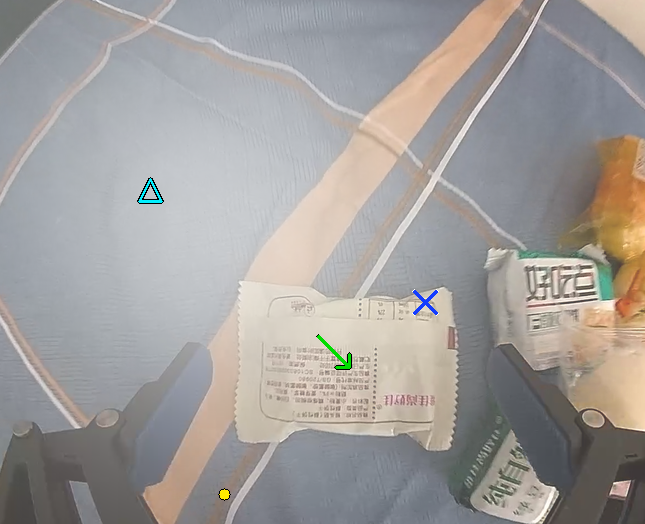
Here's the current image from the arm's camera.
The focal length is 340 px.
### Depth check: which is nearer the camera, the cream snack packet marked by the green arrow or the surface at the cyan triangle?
The cream snack packet marked by the green arrow.

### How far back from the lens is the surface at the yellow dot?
Approximately 113 millimeters.

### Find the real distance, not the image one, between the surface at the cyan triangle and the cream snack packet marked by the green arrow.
Approximately 119 millimeters.

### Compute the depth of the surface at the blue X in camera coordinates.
Approximately 124 millimeters.

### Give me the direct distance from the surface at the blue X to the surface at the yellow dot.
Approximately 115 millimeters.

